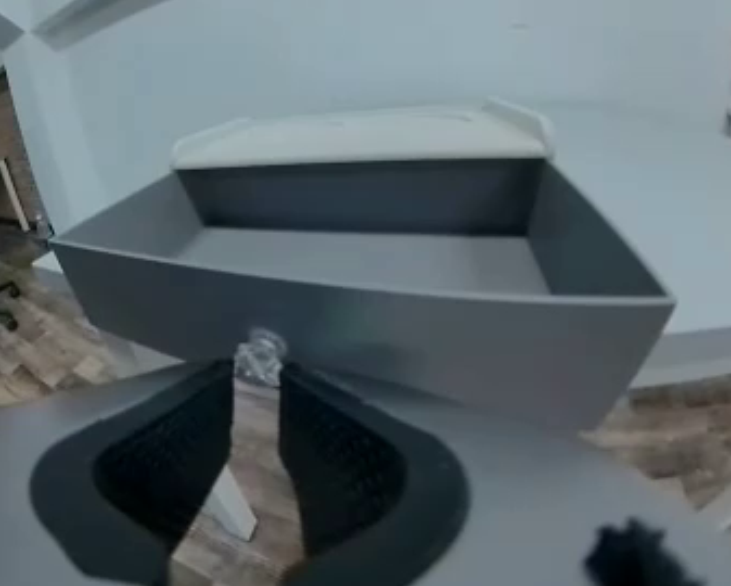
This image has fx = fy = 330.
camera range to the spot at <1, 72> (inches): 37.4
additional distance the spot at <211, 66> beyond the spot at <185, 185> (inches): 30.0
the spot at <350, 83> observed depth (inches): 38.1
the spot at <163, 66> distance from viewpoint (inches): 38.1
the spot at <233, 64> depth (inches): 37.5
